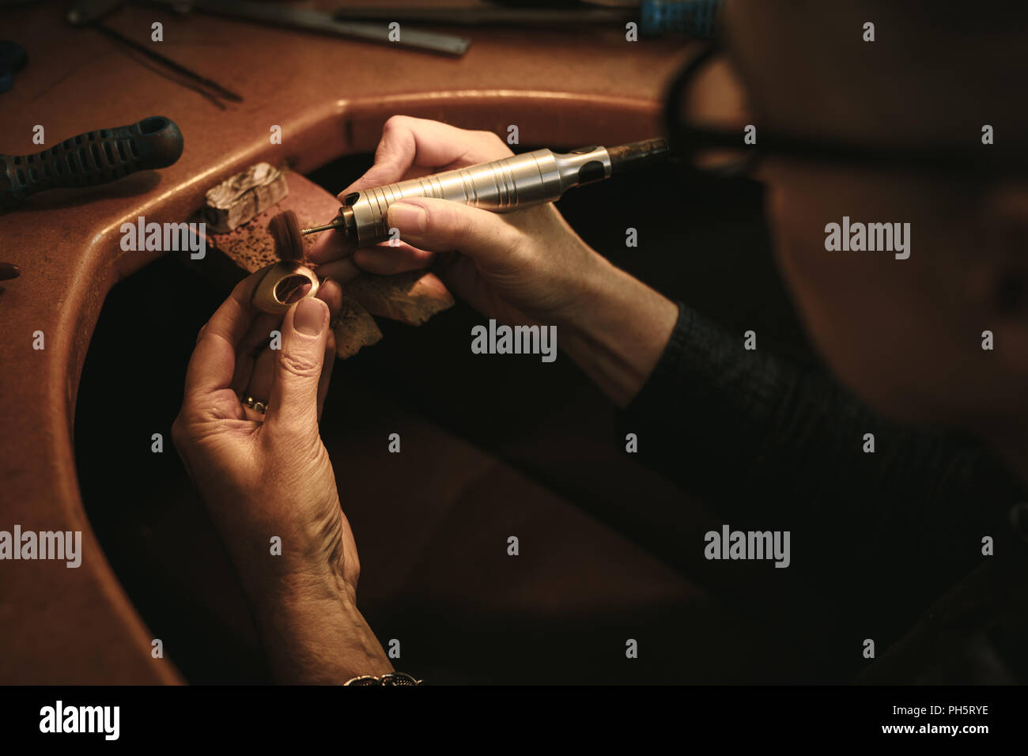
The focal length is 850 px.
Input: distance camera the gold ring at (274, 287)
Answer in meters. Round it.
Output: 0.33 meters
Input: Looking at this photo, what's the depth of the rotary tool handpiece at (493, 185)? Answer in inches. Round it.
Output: 13 inches
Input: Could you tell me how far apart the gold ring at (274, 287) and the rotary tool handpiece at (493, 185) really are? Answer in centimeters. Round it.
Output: 9 centimeters
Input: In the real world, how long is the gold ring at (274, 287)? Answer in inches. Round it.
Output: 1 inch
